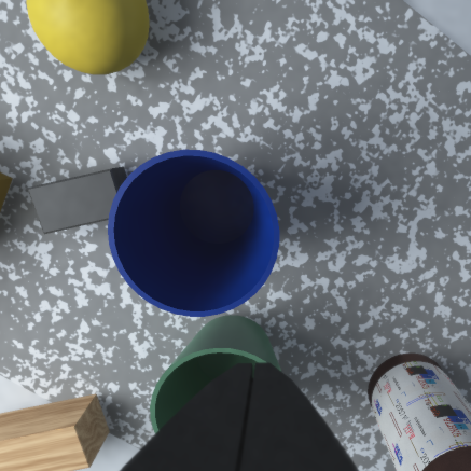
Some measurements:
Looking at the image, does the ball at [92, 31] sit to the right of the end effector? no
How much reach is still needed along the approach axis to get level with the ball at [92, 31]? 0.140 m
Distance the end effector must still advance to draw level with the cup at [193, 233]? 0.198 m
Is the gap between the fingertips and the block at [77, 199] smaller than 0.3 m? yes
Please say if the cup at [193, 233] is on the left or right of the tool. left
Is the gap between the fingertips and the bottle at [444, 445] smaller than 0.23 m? yes
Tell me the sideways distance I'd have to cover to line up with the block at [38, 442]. left by 0.168 m
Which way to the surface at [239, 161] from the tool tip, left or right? left
